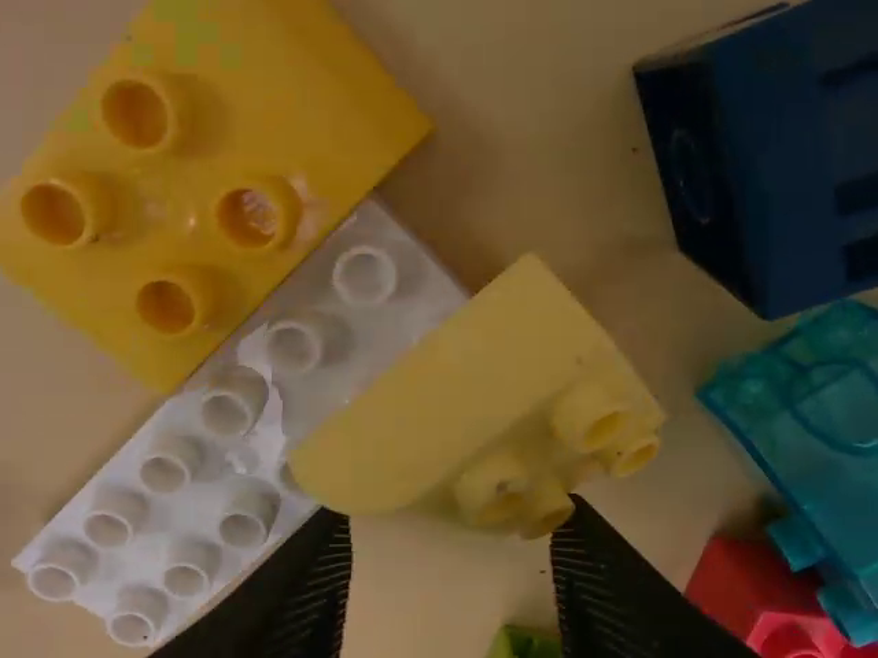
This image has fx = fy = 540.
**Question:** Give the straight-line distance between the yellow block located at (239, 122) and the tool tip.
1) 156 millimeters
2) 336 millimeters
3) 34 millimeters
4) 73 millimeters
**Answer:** 4

